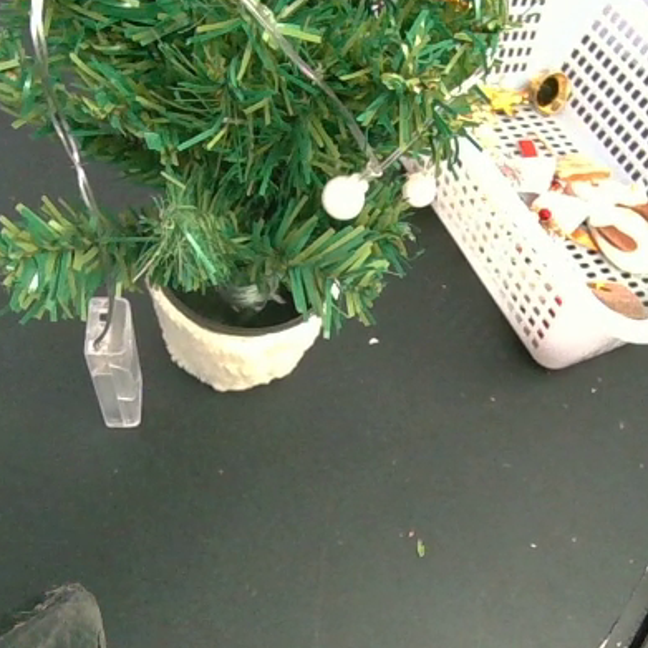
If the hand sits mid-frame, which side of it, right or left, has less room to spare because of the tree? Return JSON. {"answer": "left"}
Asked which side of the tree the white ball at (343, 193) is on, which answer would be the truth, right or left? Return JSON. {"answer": "right"}
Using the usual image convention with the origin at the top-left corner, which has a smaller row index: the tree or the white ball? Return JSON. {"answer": "the tree"}
